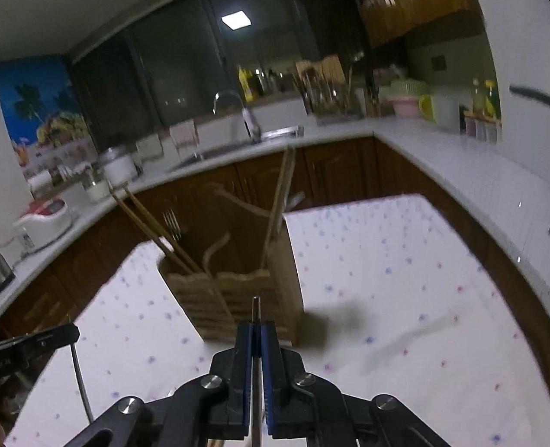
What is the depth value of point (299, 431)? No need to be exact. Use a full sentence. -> Point (299, 431) lies at roughly 5 centimetres from the camera.
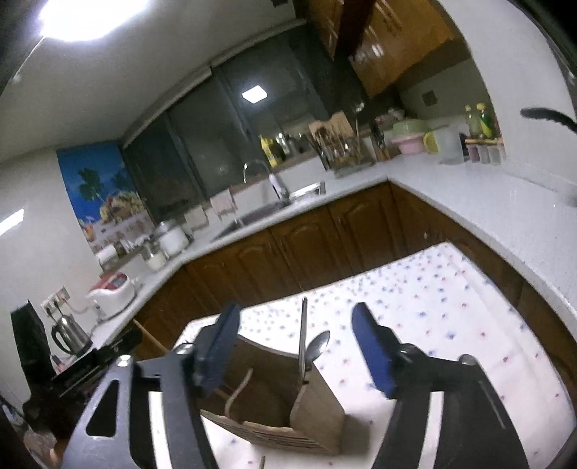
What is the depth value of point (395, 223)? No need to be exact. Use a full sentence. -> Point (395, 223) lies at roughly 114 centimetres from the camera.
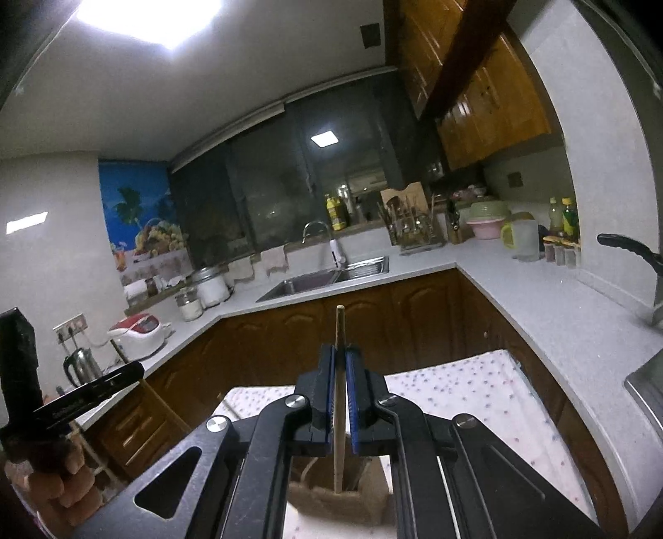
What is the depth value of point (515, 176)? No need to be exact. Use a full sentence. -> Point (515, 176) lies at roughly 114 centimetres from the camera.
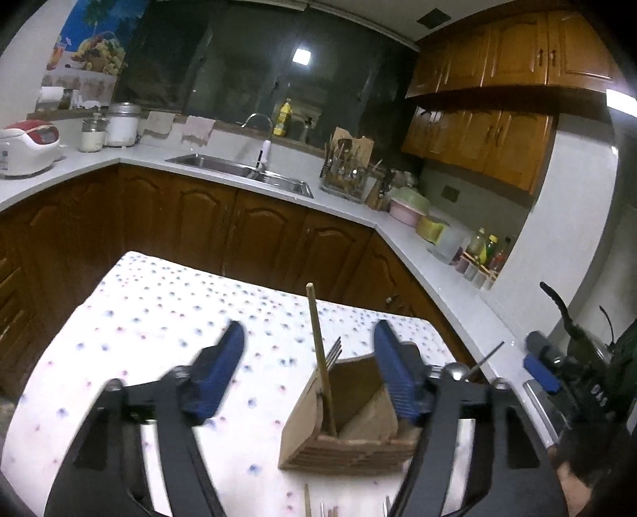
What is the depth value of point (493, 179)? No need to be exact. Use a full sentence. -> Point (493, 179) lies at roughly 82 centimetres from the camera.
